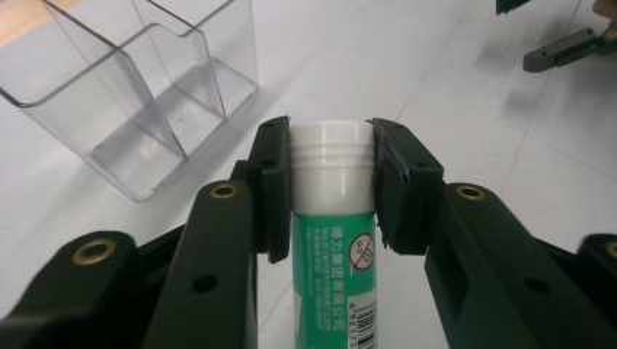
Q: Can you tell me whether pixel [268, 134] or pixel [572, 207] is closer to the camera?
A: Depth-wise, of pixel [268, 134] and pixel [572, 207], the nearer is pixel [268, 134].
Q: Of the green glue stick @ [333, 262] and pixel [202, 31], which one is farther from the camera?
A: Of pixel [202, 31] and the green glue stick @ [333, 262], the more remote from the camera is pixel [202, 31].
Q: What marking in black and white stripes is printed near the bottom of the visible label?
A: A barcode
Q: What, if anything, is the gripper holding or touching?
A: The gripper's black jaws are closed around the white top of a green tube that looks like a glue stick.
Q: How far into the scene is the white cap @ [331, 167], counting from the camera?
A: The depth of the white cap @ [331, 167] is 98 mm.
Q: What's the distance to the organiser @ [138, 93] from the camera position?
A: Along the camera's viewing axis, the organiser @ [138, 93] is 159 mm out.
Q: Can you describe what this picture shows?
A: A black gripper holds a green and white glue stick above a pale surface, with a clear plastic organiser with compartments at the upper left and part of a dark object at the upper right.
